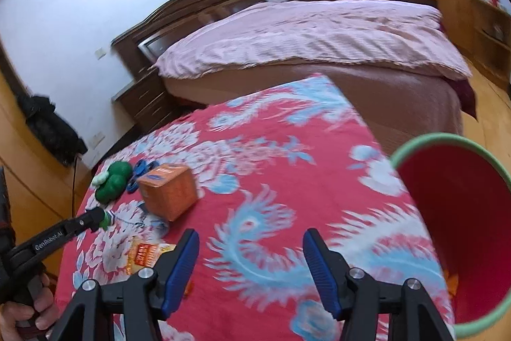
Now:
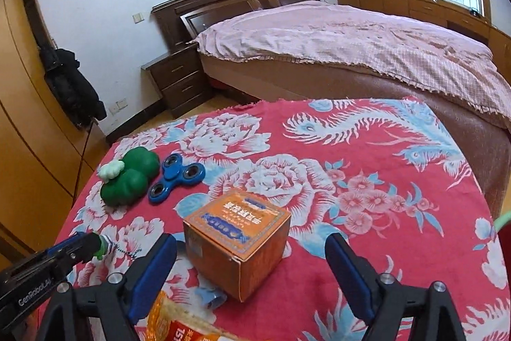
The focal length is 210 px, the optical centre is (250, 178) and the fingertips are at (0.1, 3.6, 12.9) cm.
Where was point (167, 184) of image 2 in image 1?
[137, 178]
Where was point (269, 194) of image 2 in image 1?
[194, 167]
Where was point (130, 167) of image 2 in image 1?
[113, 173]
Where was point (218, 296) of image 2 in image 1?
[161, 223]
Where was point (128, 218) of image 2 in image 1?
[115, 207]
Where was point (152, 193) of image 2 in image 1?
[129, 186]
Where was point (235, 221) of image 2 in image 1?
[160, 174]
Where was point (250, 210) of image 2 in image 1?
[169, 169]
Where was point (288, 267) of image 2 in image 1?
[202, 203]
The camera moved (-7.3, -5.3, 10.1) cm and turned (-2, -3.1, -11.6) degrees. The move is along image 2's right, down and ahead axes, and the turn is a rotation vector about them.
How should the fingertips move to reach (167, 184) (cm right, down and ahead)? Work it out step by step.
Same point in image 1: (137, 178)
Lens distortion: too large to triangulate
Depth ≈ 22.1 cm
Right of the camera ≈ -9.2 cm
Down from the camera ≈ 0.6 cm
From the fingertips = (right, down, depth) - fingertips = (-9.2, 0.6, 22.1) - (0.1, 3.6, 12.9) = (-9.3, -3.0, 9.2) cm
Between the fingers? no
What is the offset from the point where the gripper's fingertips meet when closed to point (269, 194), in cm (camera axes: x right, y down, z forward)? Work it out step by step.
Same point in image 1: (194, 167)
Lens distortion: small
Corrected for the turn = (194, 167) rotated by (2, 3.1, 11.6) degrees = (210, 150)
Disparity in x = 210 - 269 = -59 px
Pixels from centre = 210 - 250 = -40 px
Depth = (focal length * move right - pixels from centre * move ahead) / disparity = (210 * (-7.3) - (-40) * 10.1) / (-59) = (-1533 - (-404)) / (-59) = -1129 / (-59) = 19.1 cm
Right of the camera = (x - centre x) * depth / focal length = (269 - 250) * 19.1 / 210 = 1.7 cm
Down from the camera = (y - centre y) * depth / focal length = (194 - 178) * 19.1 / 210 = 1.5 cm
From the fingertips = (right, down, depth) - fingertips = (1.7, 1.5, 19.1) - (0.1, 3.6, 12.9) = (1.6, -2.1, 6.2) cm
Between the fingers? no
